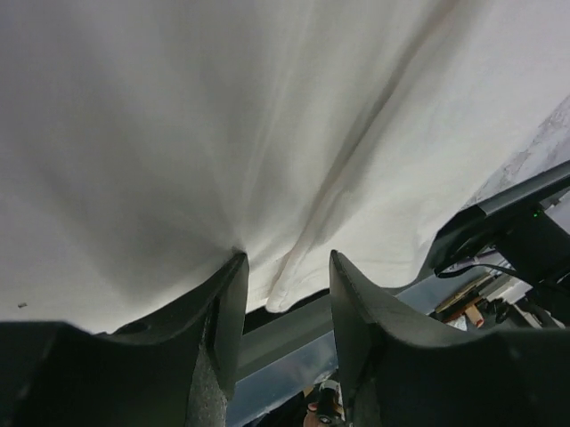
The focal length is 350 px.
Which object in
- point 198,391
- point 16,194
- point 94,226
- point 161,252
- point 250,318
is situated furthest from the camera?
point 250,318

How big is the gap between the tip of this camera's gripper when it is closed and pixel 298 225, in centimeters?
1.7

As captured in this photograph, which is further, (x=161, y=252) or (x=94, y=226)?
(x=161, y=252)

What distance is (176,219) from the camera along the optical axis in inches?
5.03

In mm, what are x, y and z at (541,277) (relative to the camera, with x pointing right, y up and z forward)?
(251, -62, 344)

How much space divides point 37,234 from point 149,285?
0.053m

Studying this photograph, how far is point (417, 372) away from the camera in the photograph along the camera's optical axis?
50mm

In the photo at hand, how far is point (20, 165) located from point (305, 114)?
83mm

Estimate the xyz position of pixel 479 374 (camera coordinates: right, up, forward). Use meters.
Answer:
(0.020, -0.017, 0.037)

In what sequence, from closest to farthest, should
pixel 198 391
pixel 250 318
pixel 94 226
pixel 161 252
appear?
pixel 198 391, pixel 94 226, pixel 161 252, pixel 250 318

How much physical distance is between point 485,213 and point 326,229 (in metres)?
0.224

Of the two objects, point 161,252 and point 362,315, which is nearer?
point 362,315

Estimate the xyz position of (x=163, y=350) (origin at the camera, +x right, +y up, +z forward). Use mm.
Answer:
(-19, -21, 53)

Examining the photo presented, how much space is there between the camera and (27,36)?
68mm

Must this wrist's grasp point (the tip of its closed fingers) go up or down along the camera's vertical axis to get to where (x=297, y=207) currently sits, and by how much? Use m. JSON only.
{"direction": "up", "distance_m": 0.022}

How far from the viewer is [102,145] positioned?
0.309ft

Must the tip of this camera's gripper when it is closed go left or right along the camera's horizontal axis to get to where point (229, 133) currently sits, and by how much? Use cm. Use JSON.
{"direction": "left", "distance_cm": 1.7}

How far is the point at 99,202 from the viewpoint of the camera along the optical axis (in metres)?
0.107

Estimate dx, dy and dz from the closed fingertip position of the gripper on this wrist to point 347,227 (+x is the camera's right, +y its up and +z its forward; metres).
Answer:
(0.030, 0.013, 0.022)

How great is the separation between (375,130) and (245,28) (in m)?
0.069

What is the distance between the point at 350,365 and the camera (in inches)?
3.69

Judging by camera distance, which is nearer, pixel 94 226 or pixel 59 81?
pixel 59 81

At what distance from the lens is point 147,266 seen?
140mm

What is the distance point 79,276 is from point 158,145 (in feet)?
0.203

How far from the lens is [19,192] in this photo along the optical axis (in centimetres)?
9.2

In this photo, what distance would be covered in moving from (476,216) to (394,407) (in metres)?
0.291

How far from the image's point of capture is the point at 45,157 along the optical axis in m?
0.089
